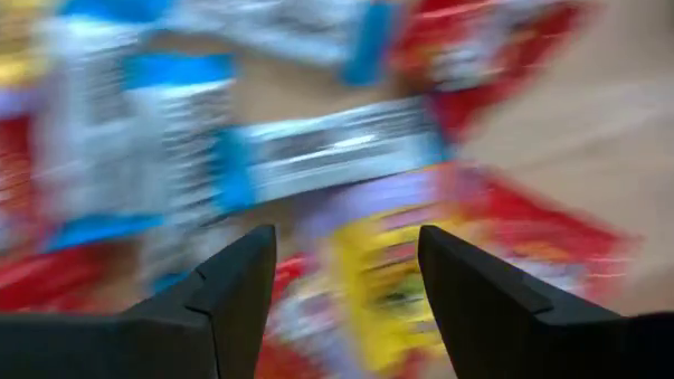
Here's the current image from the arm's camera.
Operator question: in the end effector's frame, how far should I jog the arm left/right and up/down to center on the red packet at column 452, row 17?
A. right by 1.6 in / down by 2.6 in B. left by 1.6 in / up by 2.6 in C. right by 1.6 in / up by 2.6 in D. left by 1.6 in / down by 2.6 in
C
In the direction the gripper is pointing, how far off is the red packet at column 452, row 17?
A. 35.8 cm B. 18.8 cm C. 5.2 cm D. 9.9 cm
C
